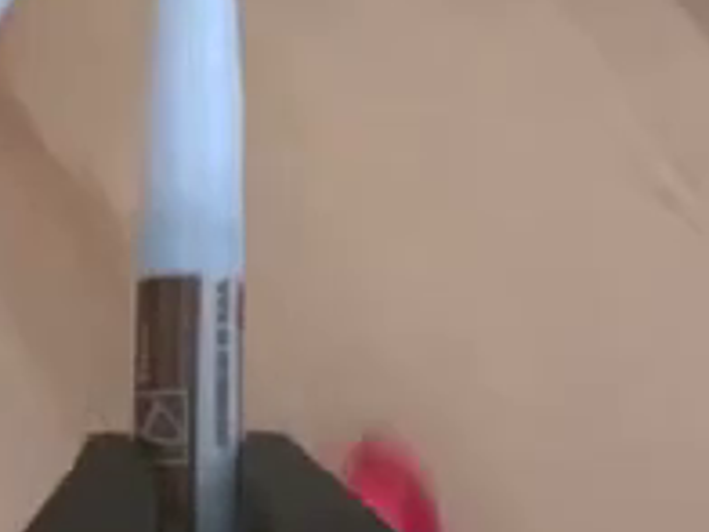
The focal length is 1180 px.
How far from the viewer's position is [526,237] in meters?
0.215

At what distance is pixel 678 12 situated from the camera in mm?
232

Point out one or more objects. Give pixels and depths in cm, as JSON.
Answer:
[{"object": "white cap", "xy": [186, 251], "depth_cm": 10.7}]

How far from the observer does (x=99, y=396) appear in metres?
0.193

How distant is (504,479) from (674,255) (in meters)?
0.050

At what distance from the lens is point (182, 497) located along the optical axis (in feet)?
0.321

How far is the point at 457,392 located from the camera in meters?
0.206

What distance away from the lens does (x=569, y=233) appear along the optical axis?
217 millimetres

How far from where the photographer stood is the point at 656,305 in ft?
0.711

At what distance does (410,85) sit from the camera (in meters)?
0.218

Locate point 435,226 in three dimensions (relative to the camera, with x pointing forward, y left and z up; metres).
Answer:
(0.212, -0.013, 0.007)

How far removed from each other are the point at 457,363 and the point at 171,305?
0.108m

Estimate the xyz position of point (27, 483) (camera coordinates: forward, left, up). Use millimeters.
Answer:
(187, 54, -36)

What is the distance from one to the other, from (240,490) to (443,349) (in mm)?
115
